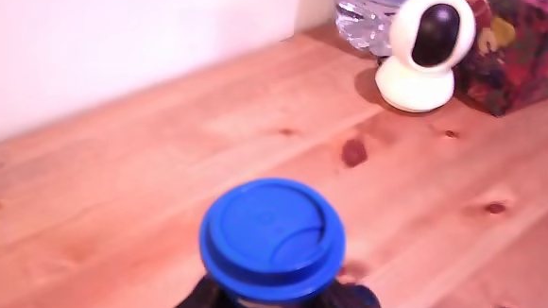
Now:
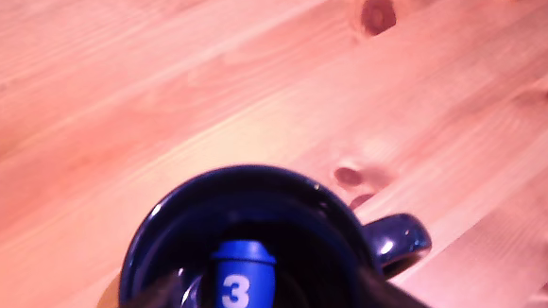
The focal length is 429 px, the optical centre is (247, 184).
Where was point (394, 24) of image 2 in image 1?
[366, 159]
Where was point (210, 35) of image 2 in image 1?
[232, 170]
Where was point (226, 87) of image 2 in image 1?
hidden
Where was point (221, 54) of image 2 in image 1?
[240, 183]
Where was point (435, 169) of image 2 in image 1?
[400, 264]
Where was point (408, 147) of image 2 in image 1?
[379, 248]
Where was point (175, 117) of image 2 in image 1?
hidden
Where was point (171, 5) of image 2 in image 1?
[205, 150]
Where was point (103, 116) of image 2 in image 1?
[157, 228]
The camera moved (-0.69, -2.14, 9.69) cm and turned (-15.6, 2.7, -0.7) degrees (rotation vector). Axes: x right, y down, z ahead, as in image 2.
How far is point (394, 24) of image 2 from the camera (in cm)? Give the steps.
Same point in image 1: (366, 159)
Lens distortion: small
Without the rotation = (366, 159) rotated by (15.6, -2.7, 0.7) degrees = (351, 39)
Shift in x = 351 - 394 = -43 px
Pixels from centre = 351 - 247 = 104 px
Depth = (focal length * move right - pixels from centre * move ahead) / shift = (429 * (-0.69) - 104 * 9.69) / (-43) = (-296.01 - 1007.76) / (-43) = -1303.77 / (-43) = 30.3 cm
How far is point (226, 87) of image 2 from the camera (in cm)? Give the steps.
Same point in image 1: hidden, so can't triangulate
Depth by eye ≈ 27.7 cm
